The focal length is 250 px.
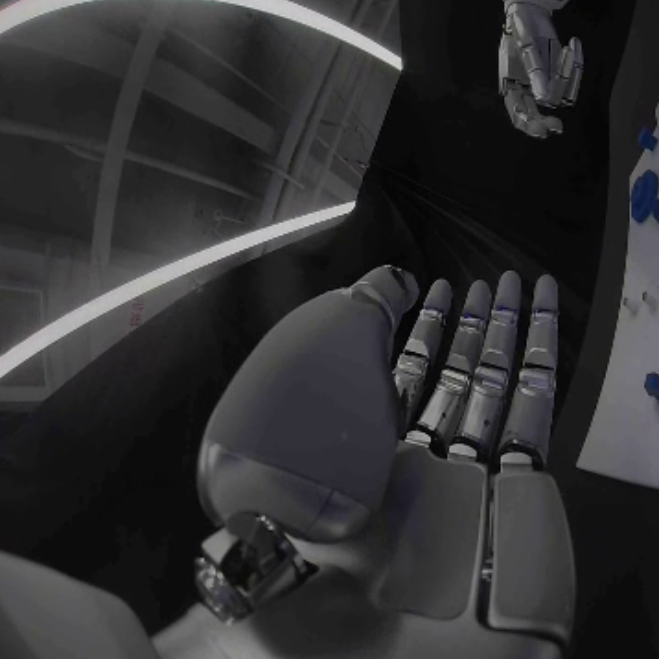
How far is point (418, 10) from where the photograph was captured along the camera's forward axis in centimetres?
97.0

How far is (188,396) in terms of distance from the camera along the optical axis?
68.0 centimetres

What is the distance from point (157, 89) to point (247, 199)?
4.426 ft

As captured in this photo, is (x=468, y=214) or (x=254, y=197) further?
(x=254, y=197)

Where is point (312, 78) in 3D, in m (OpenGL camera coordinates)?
(-0.243, 2.118, -2.149)

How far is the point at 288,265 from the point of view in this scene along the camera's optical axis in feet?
3.76

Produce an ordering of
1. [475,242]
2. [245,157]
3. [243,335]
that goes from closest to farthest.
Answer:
[243,335] < [475,242] < [245,157]

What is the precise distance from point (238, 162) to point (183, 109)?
739mm

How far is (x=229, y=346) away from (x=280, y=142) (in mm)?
2275

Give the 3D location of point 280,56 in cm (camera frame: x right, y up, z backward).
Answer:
(-53.4, 206.1, -182.5)

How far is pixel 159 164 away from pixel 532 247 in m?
2.71

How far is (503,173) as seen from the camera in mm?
1069

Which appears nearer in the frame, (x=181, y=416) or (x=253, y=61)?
(x=181, y=416)

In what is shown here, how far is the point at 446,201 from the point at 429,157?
0.26 meters

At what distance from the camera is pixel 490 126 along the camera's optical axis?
3.444ft

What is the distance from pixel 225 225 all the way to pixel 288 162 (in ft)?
2.93

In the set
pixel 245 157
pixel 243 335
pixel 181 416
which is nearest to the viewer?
pixel 181 416

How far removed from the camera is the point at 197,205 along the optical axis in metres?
2.21

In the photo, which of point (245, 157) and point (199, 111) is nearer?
point (199, 111)

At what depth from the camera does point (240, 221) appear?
2639 millimetres

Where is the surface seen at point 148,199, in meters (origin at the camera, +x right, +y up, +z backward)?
(-1.650, 0.861, -1.825)

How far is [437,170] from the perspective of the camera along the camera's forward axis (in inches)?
51.85

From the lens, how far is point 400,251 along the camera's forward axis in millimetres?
1279
